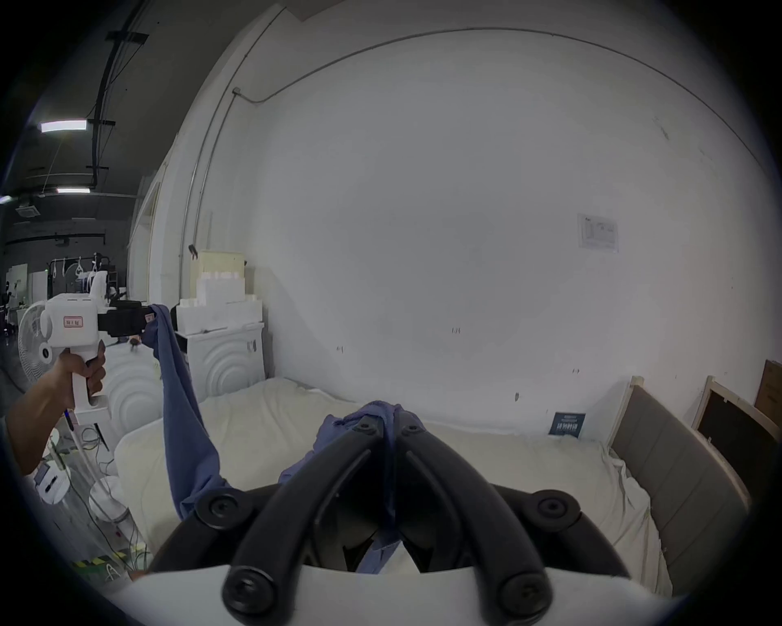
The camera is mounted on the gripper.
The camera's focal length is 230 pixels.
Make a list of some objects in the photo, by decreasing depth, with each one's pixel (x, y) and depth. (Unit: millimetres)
yellow box: [207, 261]; 1179 mm
white foam block: [224, 288]; 1179 mm
white plastic cabinet: [221, 362]; 1136 mm
white foam block: [192, 318]; 984 mm
dark blue sign: [563, 423]; 857 mm

